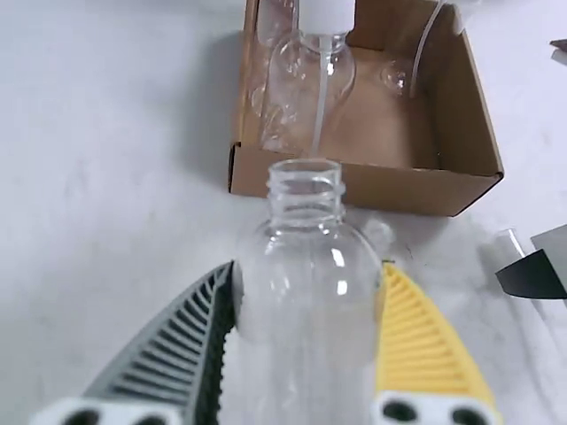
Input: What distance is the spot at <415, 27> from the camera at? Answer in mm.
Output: I'd say 342 millimetres.
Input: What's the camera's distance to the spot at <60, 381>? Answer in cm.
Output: The spot at <60, 381> sits about 19.9 centimetres away.
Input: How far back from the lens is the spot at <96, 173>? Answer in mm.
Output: Approximately 274 millimetres.
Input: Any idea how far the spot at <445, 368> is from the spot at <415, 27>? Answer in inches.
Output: 12.9 inches
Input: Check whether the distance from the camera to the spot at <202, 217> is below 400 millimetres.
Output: Yes.
